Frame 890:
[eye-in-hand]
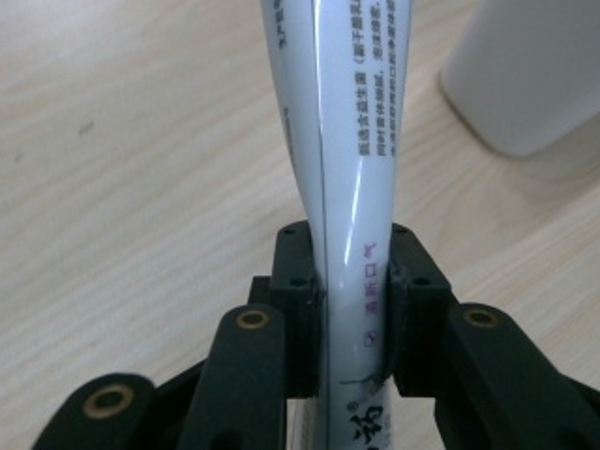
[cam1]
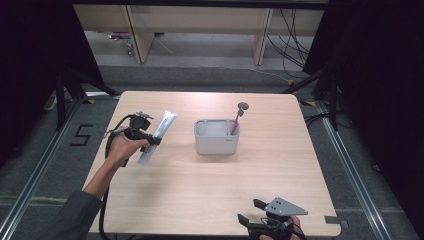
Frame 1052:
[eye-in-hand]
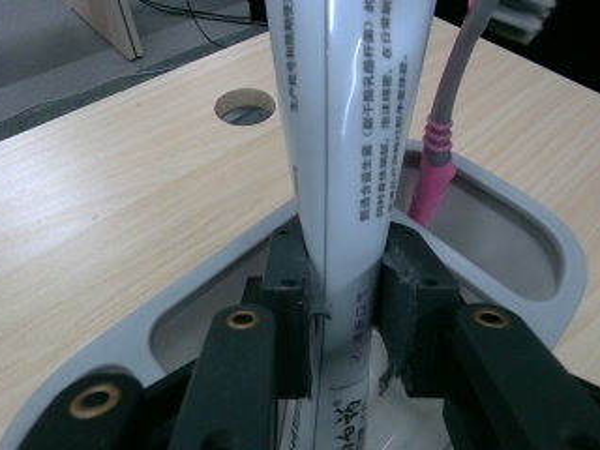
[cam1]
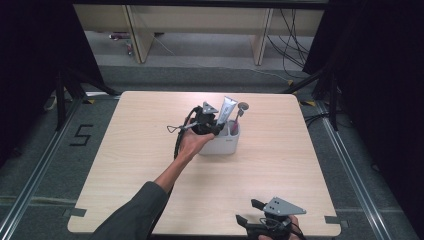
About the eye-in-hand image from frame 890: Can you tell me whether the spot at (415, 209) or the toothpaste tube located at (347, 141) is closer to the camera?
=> The toothpaste tube located at (347, 141)
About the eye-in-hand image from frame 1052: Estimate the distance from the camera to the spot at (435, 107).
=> ~0.122 m
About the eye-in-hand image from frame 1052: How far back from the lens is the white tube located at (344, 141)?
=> ~0.076 m
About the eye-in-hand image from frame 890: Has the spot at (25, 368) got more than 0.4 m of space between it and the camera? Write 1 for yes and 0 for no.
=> 0
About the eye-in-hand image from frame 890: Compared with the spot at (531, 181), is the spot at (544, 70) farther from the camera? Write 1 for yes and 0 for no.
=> 0
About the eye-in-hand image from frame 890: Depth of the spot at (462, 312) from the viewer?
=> ~0.073 m
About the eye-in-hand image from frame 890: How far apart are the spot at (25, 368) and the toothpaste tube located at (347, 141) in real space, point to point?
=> ~0.170 m
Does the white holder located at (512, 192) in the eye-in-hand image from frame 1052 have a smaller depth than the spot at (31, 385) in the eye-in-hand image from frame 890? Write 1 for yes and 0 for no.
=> 1
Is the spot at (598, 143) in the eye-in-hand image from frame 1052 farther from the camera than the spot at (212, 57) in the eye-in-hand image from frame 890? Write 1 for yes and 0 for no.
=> 1
